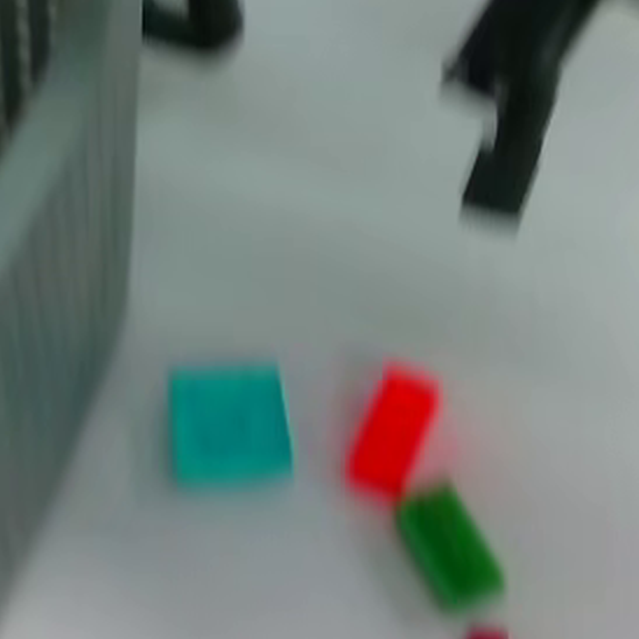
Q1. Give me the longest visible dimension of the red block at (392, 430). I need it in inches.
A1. 1.3 in

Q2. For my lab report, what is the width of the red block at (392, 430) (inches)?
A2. 0.6 in

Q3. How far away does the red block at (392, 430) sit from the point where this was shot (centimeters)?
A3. 38.2 cm

